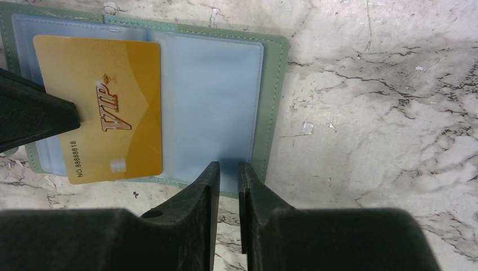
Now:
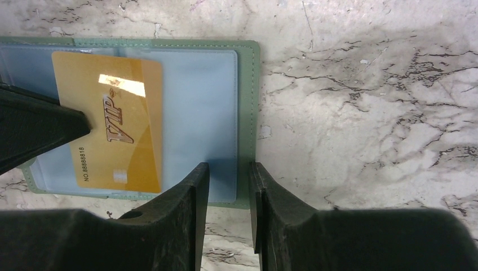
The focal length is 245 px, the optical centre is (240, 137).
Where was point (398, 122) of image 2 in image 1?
[443, 133]
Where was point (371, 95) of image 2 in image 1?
[421, 102]
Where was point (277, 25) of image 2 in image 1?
[337, 22]
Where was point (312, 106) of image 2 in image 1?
[358, 108]
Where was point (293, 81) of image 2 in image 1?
[344, 80]
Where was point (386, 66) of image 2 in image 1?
[441, 75]
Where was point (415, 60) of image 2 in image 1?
[473, 71]
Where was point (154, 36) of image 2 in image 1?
[209, 21]
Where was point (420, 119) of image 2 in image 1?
[467, 132]
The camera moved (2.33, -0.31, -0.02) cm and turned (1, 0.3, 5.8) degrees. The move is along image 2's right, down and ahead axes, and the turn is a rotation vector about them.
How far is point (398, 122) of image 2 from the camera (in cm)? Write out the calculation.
Match in image 1: (443, 133)
Lens distortion: small
Corrected for the turn = (443, 133) rotated by (-1, -0.3, -5.8) degrees = (439, 117)
Shift in x = 439 − 398 = 41 px
Pixels from centre = 439 − 240 = 199 px
Depth = (focal length × move right − pixels from centre × move ahead) ÷ shift = (245 × 2.33 − 199 × (-0.02)) ÷ 41 = (570.85 − (-3.98)) ÷ 41 = 574.83 ÷ 41 = 14.0 cm
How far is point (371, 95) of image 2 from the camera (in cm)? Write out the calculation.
Match in image 1: (421, 102)
Lens distortion: small
Corrected for the turn = (421, 102) rotated by (-1, -0.3, -5.8) degrees = (414, 89)
Shift in x = 414 − 371 = 43 px
Pixels from centre = 414 − 240 = 174 px
Depth = (focal length × move right − pixels from centre × move ahead) ÷ shift = (245 × 2.33 − 174 × (-0.02)) ÷ 43 = (570.85 − (-3.48)) ÷ 43 = 574.33 ÷ 43 = 13.4 cm
